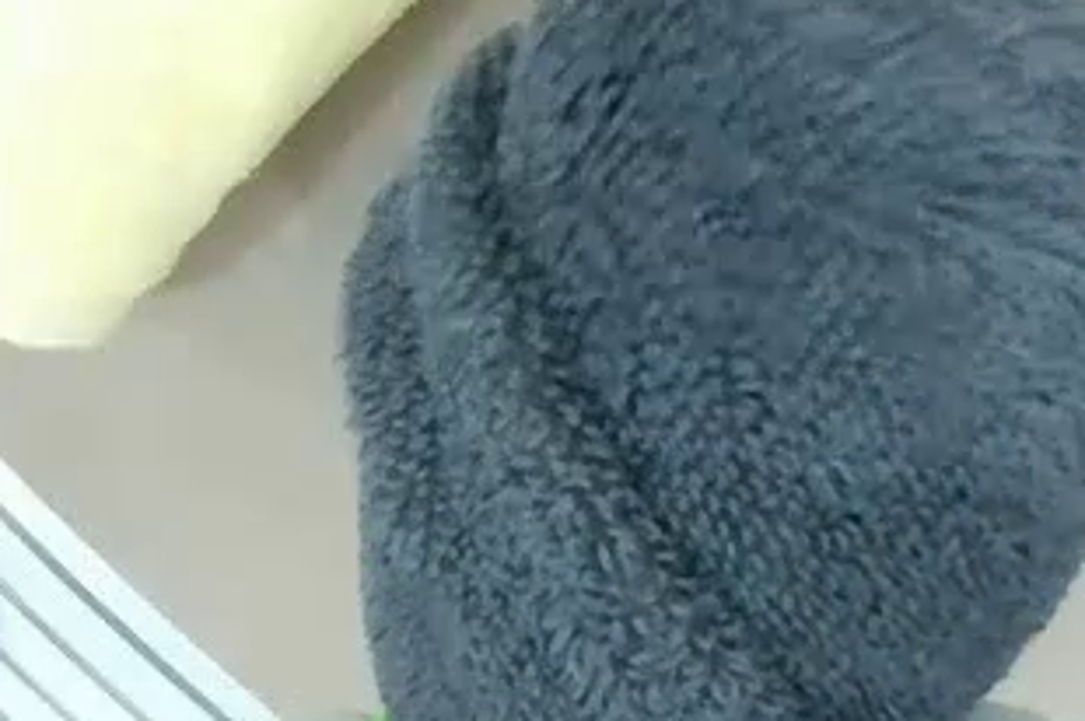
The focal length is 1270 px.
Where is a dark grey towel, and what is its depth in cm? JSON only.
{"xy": [775, 281], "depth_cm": 8.8}
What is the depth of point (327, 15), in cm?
25.3
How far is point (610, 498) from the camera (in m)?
0.091
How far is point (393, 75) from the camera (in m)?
0.309
